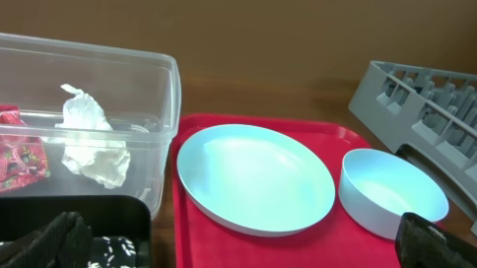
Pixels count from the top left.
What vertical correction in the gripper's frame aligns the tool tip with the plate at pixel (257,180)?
Move the gripper 6.5 inches down.
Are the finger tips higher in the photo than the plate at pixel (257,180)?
No.
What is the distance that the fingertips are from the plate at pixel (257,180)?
11.5 inches, roughly.
